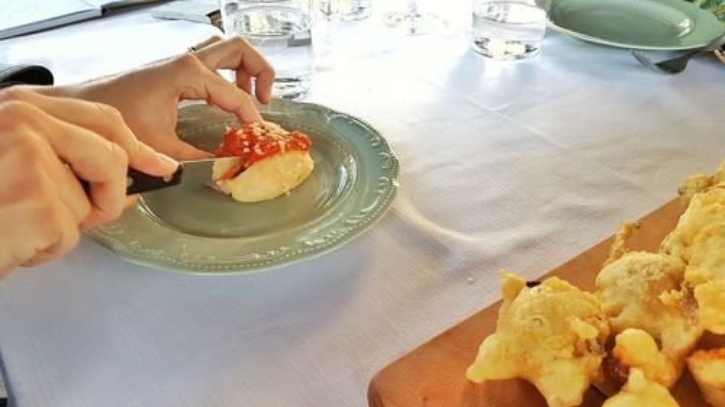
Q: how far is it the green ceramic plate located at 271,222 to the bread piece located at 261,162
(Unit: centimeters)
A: About 6.0cm, straight-line.
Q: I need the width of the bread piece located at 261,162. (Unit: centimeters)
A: Maybe 8.7cm.
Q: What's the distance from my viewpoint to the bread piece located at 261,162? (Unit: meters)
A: About 0.969m.
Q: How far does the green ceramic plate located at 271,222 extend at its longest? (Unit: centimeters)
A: It measures roughly 26.4cm.
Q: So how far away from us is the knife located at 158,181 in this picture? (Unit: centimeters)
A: 84.3cm or so.
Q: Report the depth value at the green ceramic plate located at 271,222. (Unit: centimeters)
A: Estimated at 94.0cm.
